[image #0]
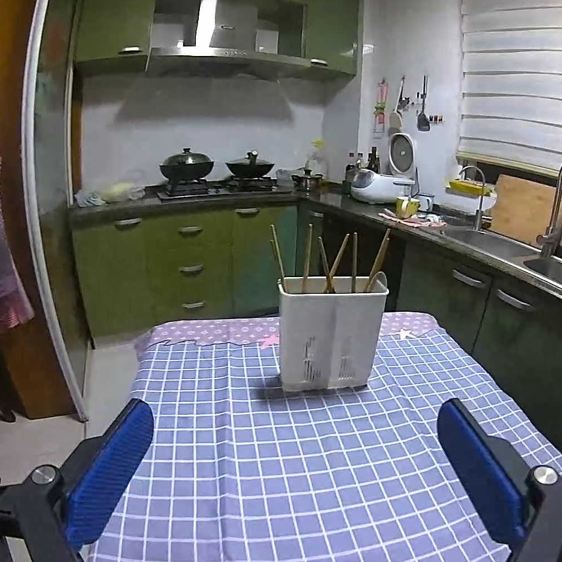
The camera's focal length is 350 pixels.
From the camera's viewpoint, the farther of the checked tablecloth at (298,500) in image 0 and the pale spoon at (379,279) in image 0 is the pale spoon.
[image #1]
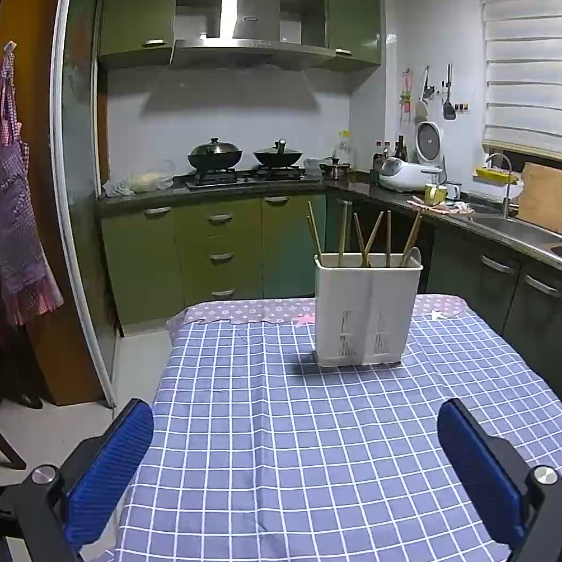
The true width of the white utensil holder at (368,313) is 5.5 in.
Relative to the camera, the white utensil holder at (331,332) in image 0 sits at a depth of 18.2 in.
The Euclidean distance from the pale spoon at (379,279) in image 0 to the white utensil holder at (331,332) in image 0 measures 4.4 in.
